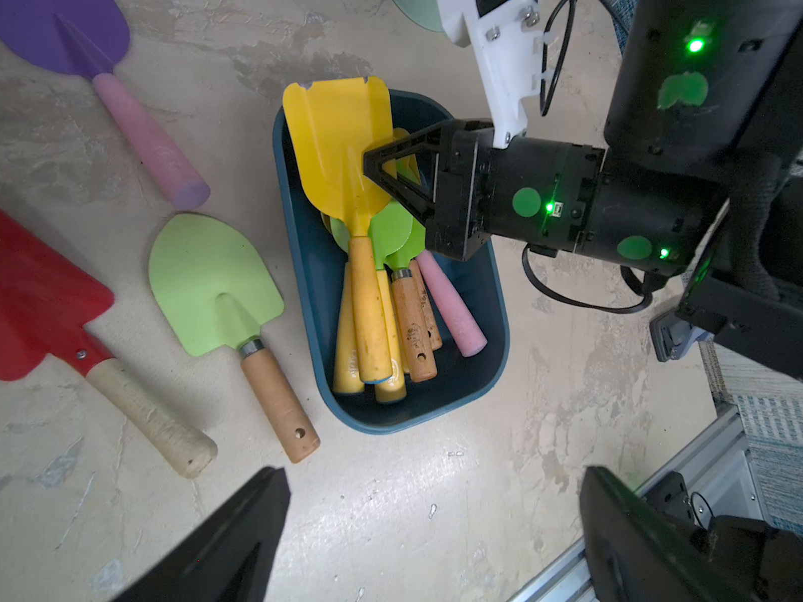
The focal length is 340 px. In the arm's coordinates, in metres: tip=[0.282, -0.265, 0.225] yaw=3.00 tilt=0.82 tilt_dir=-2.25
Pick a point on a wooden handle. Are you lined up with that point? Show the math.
Wooden handle: pixel (189, 450)
Spot straight below the gripper: (315, 409)
Error right in the picture ≈ -0.078 m
Error up in the picture ≈ -0.014 m
Picture right, in the arm's axes = (cos(yaw), sin(yaw)) = (cos(3.00), sin(3.00)) = (-0.990, 0.141)
Picture up, in the arm's axes = (-sin(yaw), cos(yaw)) = (-0.141, -0.990)
Move = error right · picture right + error up · picture up = -0.078 · (-0.990, 0.141) + (-0.014) · (-0.141, -0.990) = (0.079, 0.003) m
Goal = tip + move = (0.282, -0.265) + (0.079, 0.003) = (0.361, -0.262) m
Distance to move = √(0.079² + 0.003²) = 0.079 m
Lined up (within 0.02 m)? 0.079 ≥ 0.02, so no
